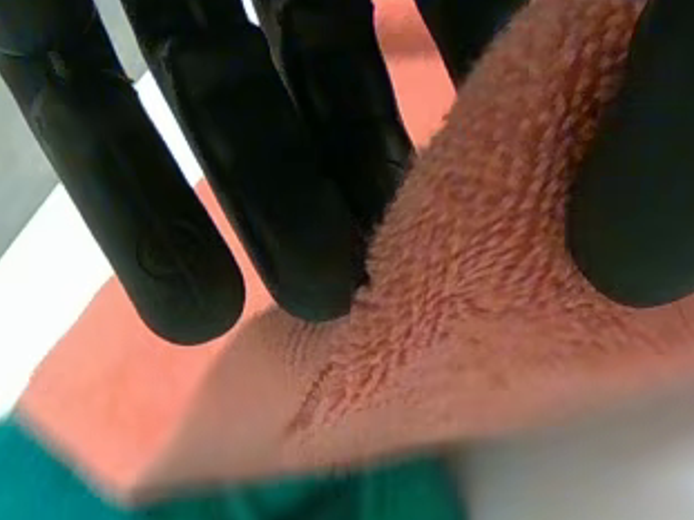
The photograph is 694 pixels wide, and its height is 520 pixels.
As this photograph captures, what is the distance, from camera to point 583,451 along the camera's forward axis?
0.688 feet

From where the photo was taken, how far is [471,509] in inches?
8.60

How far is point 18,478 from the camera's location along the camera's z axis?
0.289 m

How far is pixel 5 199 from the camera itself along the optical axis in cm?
60.5

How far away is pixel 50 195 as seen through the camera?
620 millimetres

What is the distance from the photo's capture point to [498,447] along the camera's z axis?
225 mm

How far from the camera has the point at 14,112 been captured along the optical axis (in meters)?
0.601

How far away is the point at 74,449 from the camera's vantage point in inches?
11.33

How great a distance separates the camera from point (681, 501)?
0.188 metres
